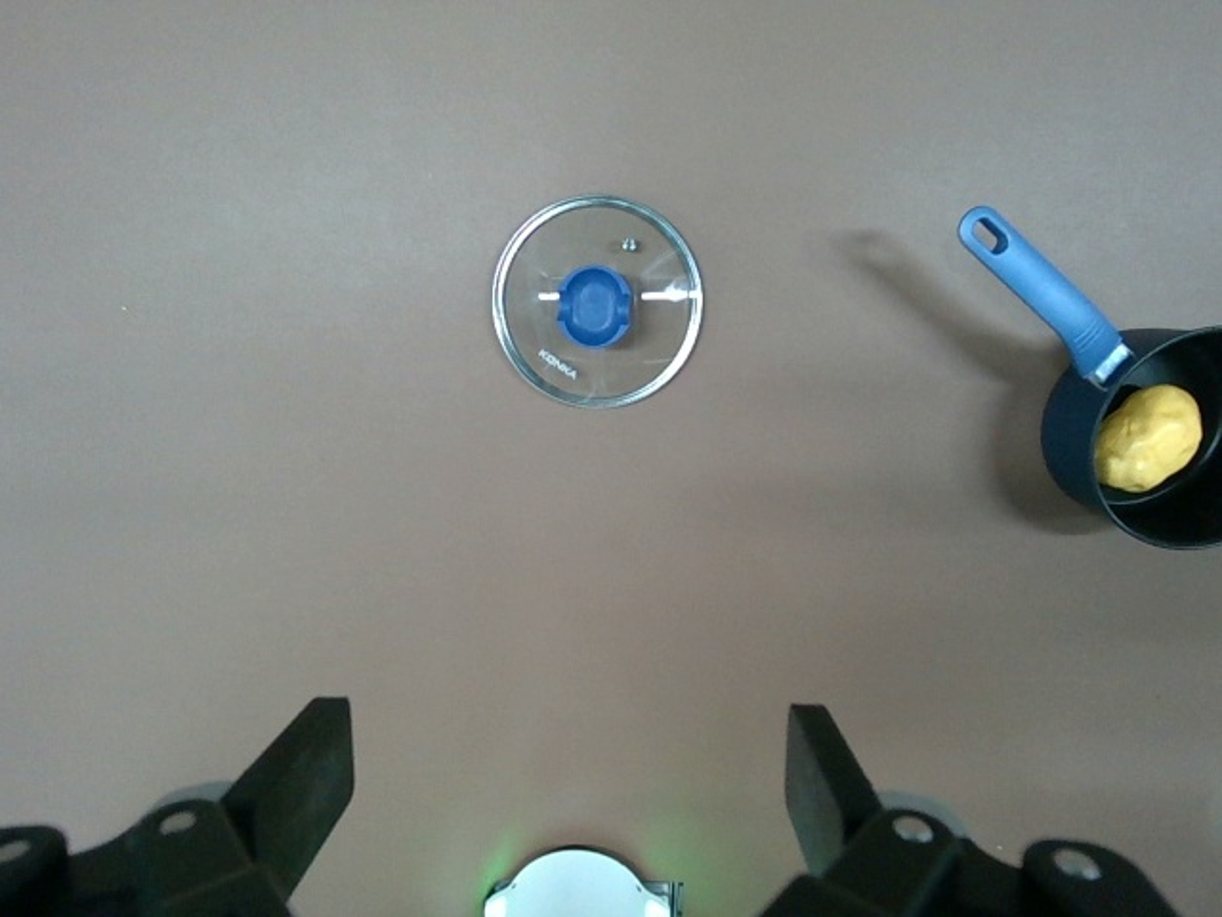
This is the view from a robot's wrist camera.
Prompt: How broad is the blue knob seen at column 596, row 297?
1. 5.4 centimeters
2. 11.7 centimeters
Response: 1. 5.4 centimeters

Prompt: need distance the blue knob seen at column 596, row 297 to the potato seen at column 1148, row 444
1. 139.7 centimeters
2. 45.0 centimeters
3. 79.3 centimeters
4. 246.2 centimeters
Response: 2. 45.0 centimeters

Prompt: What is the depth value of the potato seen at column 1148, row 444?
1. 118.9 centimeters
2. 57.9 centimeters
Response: 2. 57.9 centimeters

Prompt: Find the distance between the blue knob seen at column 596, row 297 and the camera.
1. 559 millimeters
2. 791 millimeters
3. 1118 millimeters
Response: 1. 559 millimeters

